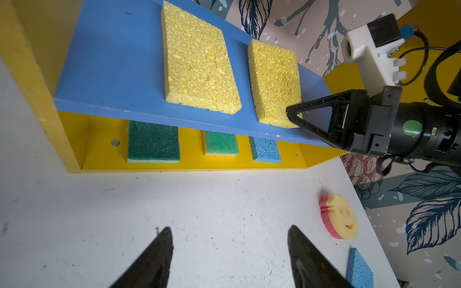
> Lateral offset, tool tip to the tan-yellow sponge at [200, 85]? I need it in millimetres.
27 millimetres left.
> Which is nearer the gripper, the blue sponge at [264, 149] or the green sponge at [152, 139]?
The green sponge.
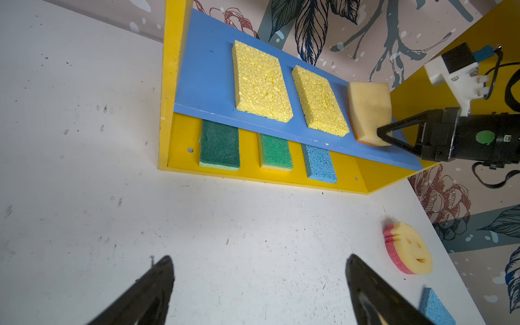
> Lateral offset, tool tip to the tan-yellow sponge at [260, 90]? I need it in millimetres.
3 millimetres right.
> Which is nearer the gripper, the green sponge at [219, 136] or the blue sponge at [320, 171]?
The green sponge.
